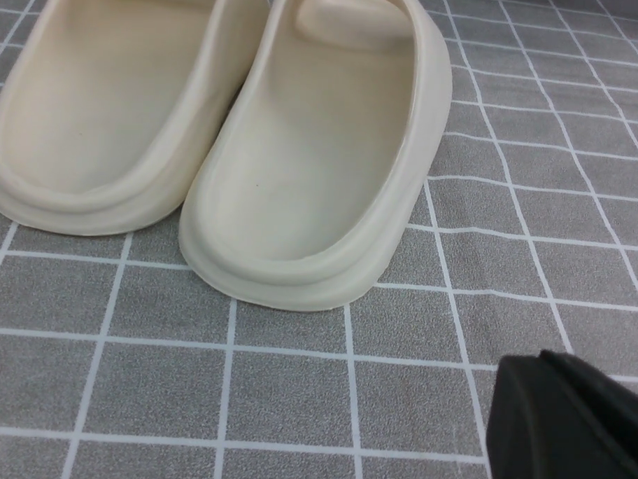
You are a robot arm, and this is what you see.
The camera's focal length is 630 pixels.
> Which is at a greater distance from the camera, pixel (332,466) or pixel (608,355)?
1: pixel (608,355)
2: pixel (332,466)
1: pixel (608,355)
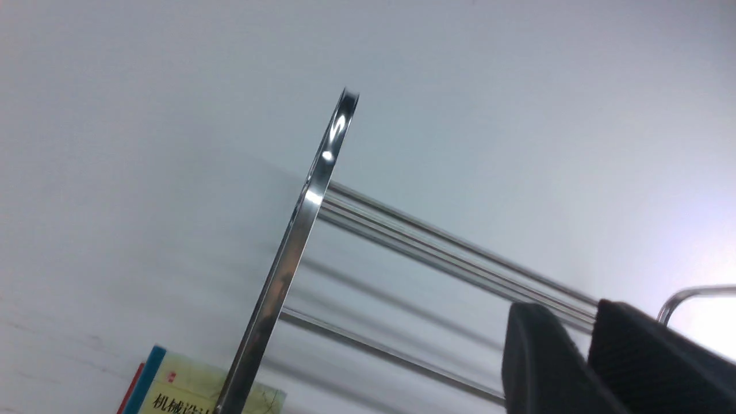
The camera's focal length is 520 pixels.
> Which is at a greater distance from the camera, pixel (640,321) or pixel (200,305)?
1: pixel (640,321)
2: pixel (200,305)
2: pixel (200,305)
